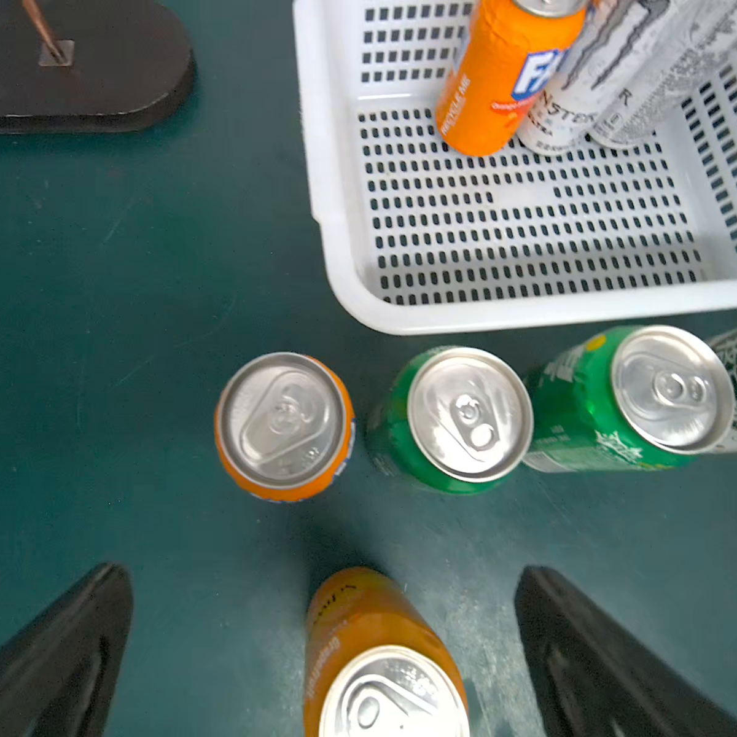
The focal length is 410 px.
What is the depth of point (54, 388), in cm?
29.0
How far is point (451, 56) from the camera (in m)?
0.330
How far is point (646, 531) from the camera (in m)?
0.272
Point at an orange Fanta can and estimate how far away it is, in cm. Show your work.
Pixel: (521, 39)
Endpoints: (466, 40), (543, 88)
Size in the image = √((543 - 466)² + (88 - 40)²) = 91 px
Actual size ≈ 5.8 cm
Depth = focal length × actual size / size in the image = 410 × 5.8 / 91 = 26.1 cm
